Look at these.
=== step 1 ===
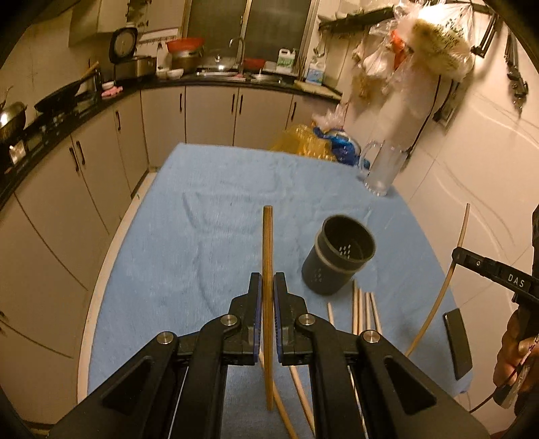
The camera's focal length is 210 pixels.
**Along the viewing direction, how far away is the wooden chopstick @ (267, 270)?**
Approximately 11.6 cm.

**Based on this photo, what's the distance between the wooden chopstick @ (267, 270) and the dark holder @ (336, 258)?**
Approximately 14.9 cm.

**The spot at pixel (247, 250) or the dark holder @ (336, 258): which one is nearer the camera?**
The dark holder @ (336, 258).

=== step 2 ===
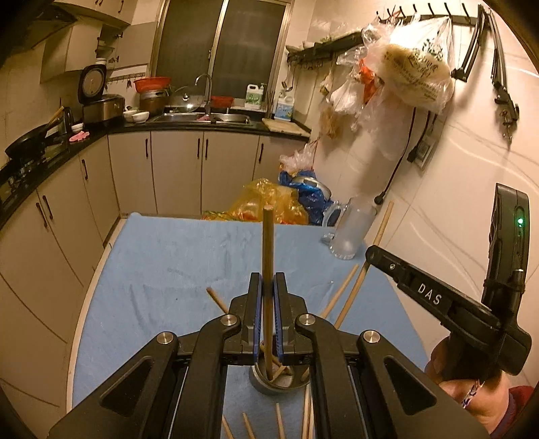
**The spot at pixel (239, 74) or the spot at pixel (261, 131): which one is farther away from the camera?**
The spot at pixel (239, 74).

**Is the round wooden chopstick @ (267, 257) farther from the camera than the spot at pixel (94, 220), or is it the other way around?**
The spot at pixel (94, 220).

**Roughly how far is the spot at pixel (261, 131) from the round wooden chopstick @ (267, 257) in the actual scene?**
Approximately 130.7 cm.

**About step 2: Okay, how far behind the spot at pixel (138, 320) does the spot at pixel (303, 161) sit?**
Approximately 88.3 cm.

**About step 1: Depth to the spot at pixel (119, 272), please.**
Approximately 25.4 cm.

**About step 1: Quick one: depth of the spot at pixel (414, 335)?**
Approximately 26.2 cm.

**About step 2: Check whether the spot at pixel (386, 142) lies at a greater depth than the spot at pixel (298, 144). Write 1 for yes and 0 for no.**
0

